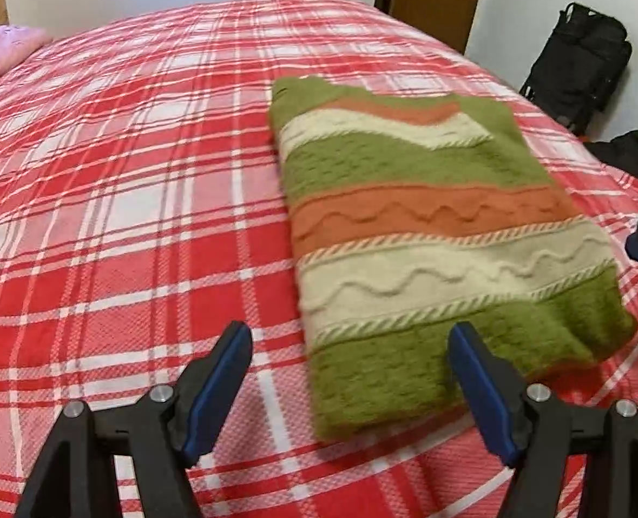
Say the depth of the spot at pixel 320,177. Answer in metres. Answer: 0.179
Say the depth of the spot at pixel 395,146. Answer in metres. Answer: 0.194
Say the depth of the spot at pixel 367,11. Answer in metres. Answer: 0.719
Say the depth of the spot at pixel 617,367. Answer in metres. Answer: 0.145
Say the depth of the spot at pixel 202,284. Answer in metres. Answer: 0.181
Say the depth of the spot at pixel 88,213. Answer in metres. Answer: 0.209
